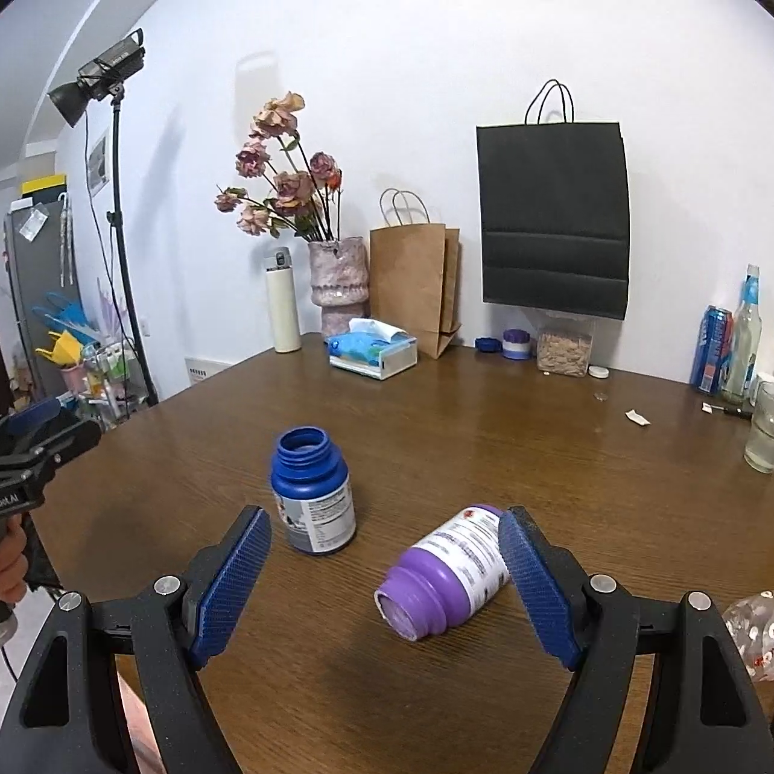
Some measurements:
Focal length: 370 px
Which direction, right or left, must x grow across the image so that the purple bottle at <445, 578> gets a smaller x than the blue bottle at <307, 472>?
left
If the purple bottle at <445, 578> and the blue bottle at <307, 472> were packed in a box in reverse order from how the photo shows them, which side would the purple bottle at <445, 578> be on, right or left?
left
